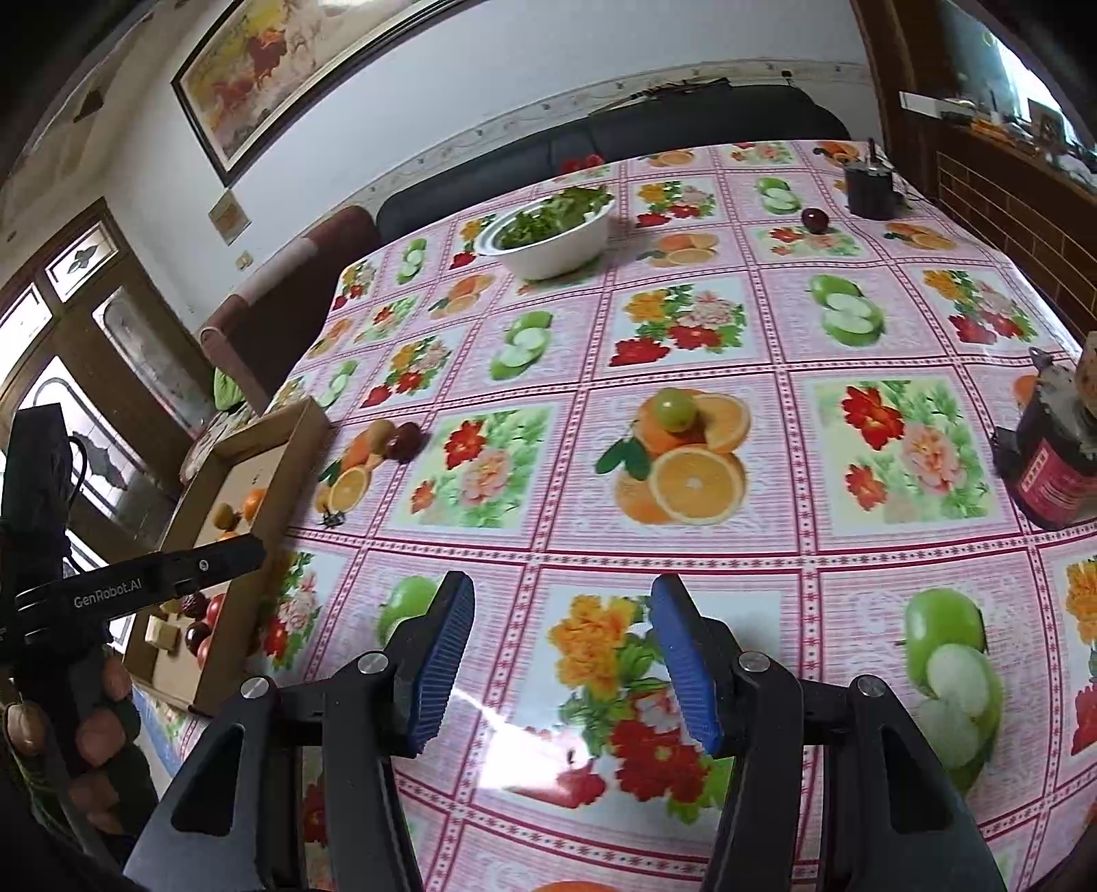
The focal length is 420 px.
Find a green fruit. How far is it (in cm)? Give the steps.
Position in the image: (676, 410)
Opposite edges: (664, 388), (684, 430)
Span in the image = √((684 - 664)² + (430 - 388)²) = 47 px
Physical span ≈ 2.4 cm
Depth = focal length · physical span / span in the image = 420 · 2.4 / 47 = 21.4 cm
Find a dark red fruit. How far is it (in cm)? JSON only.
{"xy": [813, 218], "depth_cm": 28.4}
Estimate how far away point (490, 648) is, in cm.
17.4
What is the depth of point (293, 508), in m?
0.303
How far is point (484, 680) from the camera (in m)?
0.165
